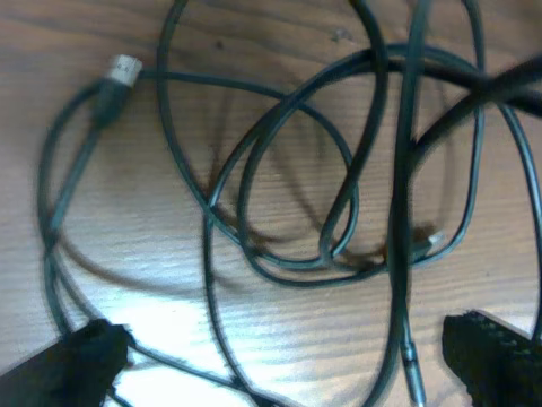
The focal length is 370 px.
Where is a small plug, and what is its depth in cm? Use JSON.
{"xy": [123, 74], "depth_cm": 17.3}
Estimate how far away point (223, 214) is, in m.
0.194
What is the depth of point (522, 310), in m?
0.268
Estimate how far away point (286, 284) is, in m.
0.208
